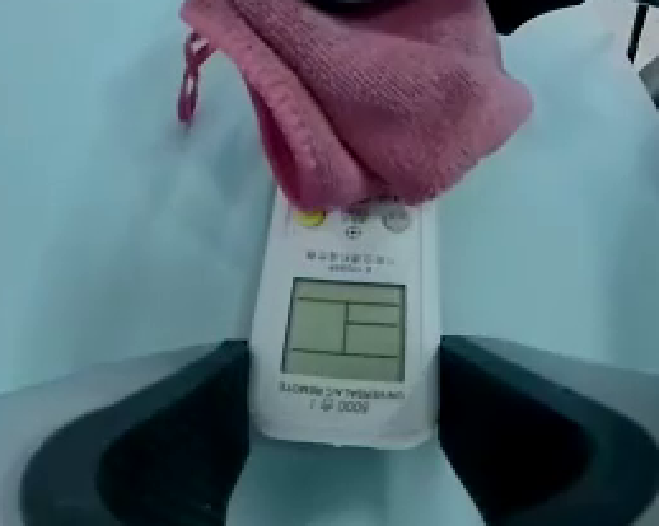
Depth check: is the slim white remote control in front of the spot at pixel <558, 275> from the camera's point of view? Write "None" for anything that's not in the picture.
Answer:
yes
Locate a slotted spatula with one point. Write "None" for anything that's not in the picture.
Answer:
None
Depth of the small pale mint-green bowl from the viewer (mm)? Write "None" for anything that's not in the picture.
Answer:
None
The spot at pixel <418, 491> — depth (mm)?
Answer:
107 mm
